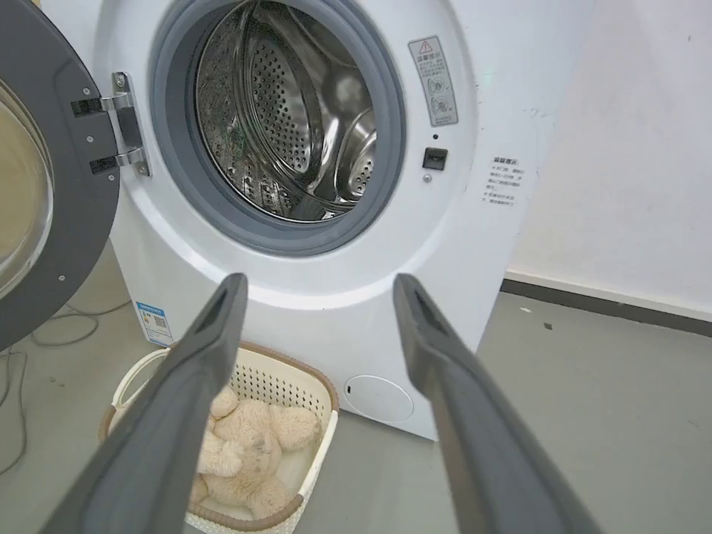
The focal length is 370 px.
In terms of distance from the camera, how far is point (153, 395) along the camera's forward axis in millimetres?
67

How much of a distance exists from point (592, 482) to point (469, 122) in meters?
0.618

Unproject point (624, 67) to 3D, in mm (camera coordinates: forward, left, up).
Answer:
(709, -502, 374)

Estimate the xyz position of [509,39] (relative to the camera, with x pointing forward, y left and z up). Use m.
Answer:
(0.310, -0.128, 0.189)

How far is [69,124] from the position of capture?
0.397 metres

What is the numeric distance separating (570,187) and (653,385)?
447 mm

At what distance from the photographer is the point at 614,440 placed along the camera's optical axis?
68.4cm

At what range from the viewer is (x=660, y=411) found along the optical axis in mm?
742

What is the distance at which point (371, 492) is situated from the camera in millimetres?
565

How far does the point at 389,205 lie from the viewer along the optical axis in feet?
1.440

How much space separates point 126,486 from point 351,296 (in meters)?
0.462

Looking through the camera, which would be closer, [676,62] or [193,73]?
[193,73]

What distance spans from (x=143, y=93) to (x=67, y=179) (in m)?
0.150

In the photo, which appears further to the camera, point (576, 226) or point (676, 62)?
point (576, 226)

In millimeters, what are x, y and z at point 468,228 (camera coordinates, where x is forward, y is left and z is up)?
(405, -120, 41)

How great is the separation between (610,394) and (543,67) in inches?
28.07

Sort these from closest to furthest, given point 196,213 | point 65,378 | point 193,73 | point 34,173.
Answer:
point 34,173, point 193,73, point 196,213, point 65,378

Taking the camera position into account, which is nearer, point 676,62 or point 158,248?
point 158,248

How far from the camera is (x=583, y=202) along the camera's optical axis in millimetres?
846

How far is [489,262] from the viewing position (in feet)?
1.375

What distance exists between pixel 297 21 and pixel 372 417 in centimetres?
75.2

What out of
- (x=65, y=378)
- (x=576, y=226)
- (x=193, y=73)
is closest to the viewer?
(x=193, y=73)

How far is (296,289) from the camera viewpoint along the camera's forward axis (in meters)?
0.545
